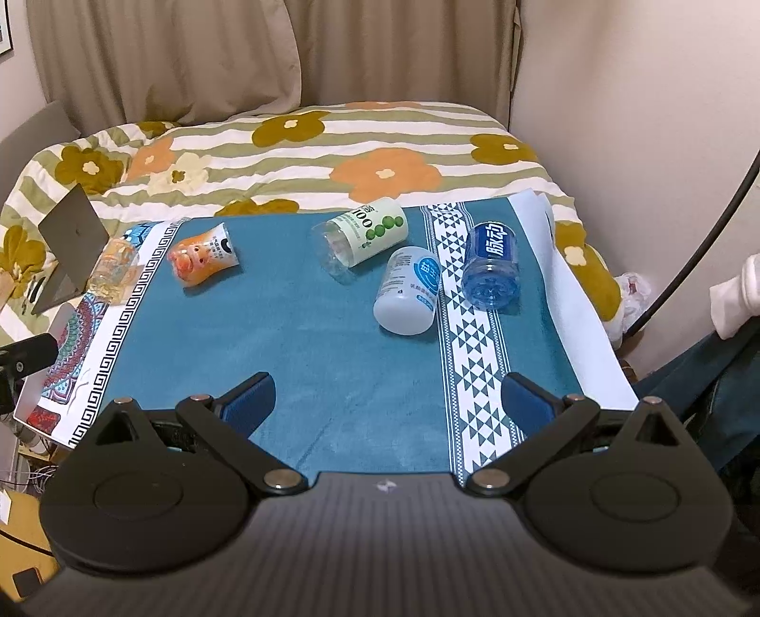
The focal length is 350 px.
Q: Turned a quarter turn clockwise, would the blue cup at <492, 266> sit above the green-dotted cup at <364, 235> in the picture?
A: no
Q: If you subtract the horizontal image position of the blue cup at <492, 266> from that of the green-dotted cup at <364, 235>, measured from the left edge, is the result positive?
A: no
